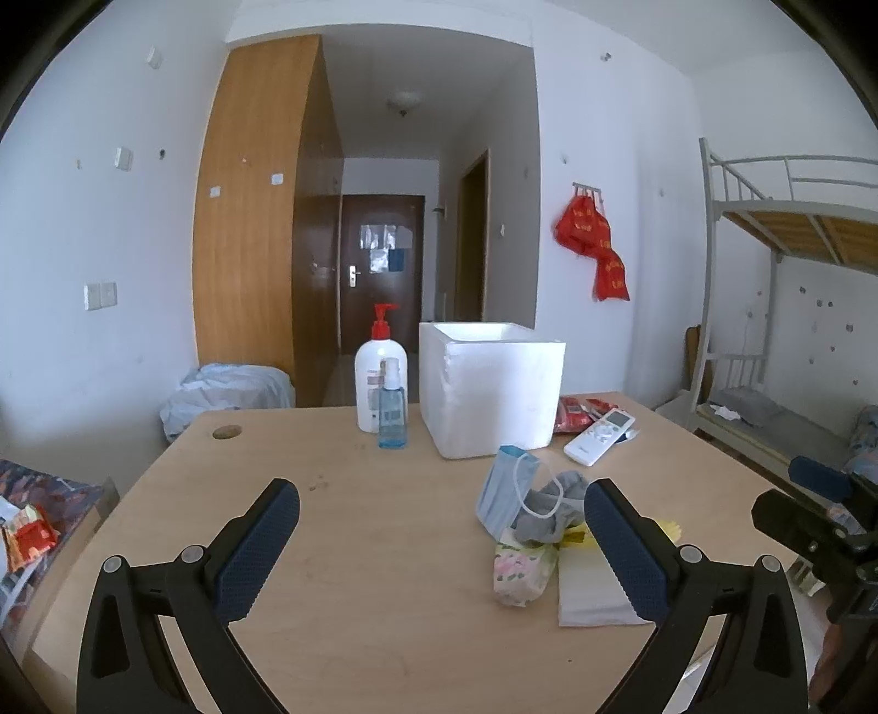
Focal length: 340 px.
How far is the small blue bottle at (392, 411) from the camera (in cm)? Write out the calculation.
True size ≈ 13.0 cm
Edges: (392, 357), (392, 448)
Size in pixels = 448 - 357 = 91 px
Depth = focal length · true size / size in pixels = 340 · 13.0 / 91 = 48.6 cm
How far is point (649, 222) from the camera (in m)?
1.682
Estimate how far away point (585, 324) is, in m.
1.793
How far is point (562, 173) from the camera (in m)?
1.503
